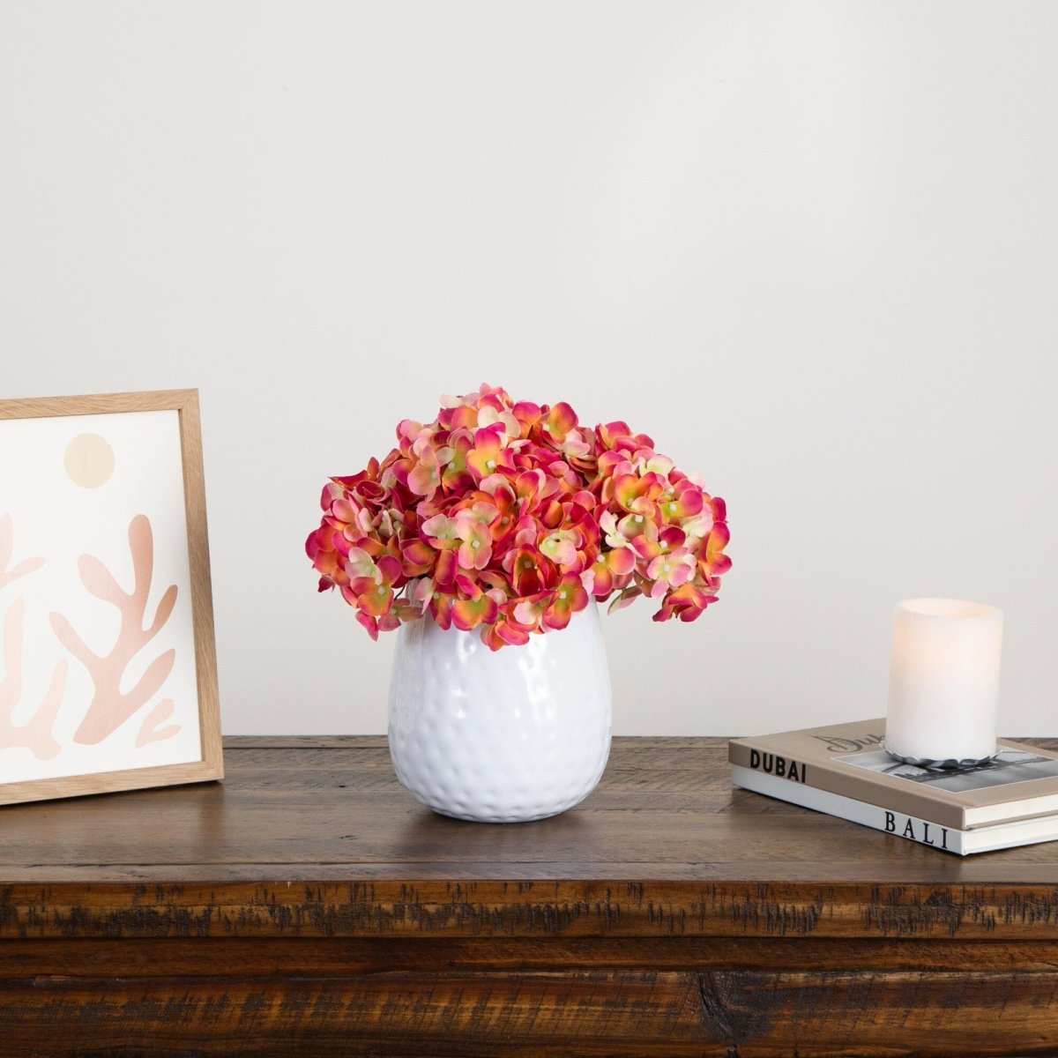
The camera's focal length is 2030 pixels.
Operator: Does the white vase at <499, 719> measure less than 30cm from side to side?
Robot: yes
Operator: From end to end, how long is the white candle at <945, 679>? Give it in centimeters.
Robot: 11
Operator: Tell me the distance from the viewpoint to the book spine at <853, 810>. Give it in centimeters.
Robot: 133
